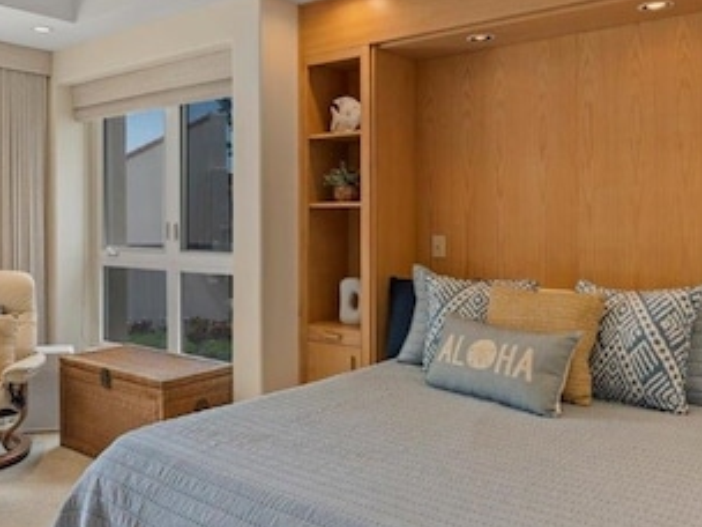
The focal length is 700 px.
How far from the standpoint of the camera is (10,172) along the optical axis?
4173 millimetres

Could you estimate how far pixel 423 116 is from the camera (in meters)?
3.67

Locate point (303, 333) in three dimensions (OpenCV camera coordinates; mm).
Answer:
(-266, 363, 3687)

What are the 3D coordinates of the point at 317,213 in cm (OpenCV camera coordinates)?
(-19, -27, 371)

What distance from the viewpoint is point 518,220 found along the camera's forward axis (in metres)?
3.42

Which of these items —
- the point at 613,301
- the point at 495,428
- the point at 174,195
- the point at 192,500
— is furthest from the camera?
the point at 174,195

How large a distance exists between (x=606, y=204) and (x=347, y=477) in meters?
1.93

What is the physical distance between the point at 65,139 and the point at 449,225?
2623mm

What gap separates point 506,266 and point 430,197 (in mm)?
527

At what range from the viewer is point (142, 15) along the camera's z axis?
3.66 metres

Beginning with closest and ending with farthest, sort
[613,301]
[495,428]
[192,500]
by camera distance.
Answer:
[192,500]
[495,428]
[613,301]

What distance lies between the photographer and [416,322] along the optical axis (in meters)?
3.21

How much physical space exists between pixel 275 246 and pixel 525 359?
1.42m

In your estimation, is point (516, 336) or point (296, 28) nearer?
point (516, 336)

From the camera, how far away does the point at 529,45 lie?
3328mm

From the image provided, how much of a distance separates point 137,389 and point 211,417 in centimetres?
133

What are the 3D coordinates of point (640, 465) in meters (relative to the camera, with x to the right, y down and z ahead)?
(0.75, 0.53, 2.03)

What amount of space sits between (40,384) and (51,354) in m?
0.19

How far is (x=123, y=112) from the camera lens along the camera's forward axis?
4.15 meters

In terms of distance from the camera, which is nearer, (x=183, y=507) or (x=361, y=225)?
(x=183, y=507)

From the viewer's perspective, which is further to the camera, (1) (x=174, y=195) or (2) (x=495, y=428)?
(1) (x=174, y=195)

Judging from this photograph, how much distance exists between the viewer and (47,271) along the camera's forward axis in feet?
14.7

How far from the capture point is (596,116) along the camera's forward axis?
3.19 meters
